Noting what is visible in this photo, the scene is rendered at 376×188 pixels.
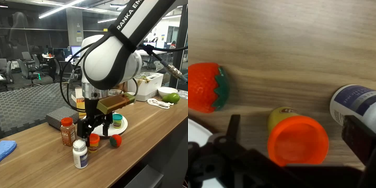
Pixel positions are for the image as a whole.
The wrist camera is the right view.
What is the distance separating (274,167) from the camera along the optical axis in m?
0.09

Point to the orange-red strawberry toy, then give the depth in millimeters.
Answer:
(197, 87), 145 millimeters

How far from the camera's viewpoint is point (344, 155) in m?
0.24

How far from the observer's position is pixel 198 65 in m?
0.15

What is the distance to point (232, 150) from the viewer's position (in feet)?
0.33

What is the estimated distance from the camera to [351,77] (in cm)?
21.7

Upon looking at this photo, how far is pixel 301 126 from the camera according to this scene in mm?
161

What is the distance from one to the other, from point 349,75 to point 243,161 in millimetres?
165

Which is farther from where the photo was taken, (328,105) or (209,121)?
(328,105)

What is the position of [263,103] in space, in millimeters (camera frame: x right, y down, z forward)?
(-20, 11, 203)

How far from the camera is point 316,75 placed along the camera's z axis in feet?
0.68

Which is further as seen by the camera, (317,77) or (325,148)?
(317,77)

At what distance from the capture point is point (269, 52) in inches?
7.53

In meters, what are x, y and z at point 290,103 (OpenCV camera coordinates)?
(0.008, 0.011, 0.210)

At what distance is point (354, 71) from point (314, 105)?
0.179ft

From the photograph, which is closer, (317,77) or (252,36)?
(252,36)

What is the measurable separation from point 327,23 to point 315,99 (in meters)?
0.08

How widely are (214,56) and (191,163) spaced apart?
0.386ft
